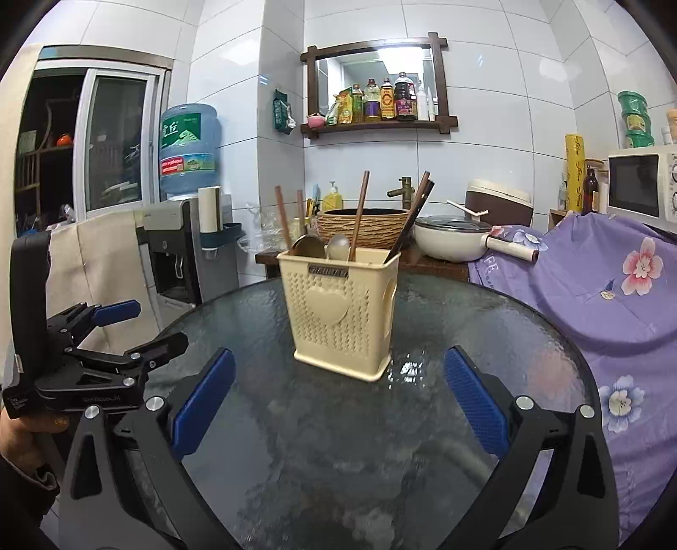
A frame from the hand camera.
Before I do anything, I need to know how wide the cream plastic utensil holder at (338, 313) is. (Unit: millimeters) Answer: 56
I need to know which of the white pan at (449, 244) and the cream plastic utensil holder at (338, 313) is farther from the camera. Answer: white pan
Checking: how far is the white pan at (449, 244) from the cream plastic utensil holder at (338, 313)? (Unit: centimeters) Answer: 58.9
